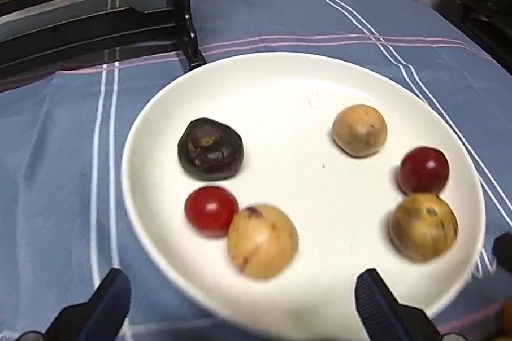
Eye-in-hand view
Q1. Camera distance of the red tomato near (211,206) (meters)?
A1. 0.195 m.

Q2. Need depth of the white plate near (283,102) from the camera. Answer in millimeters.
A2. 292 mm.

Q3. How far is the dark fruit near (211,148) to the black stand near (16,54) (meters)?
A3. 0.246 m.

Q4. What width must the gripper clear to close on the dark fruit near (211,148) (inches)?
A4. 1.8 in.

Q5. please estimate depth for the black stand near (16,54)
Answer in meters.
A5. 0.288 m.

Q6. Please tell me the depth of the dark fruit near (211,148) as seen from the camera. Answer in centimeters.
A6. 23.0 cm.

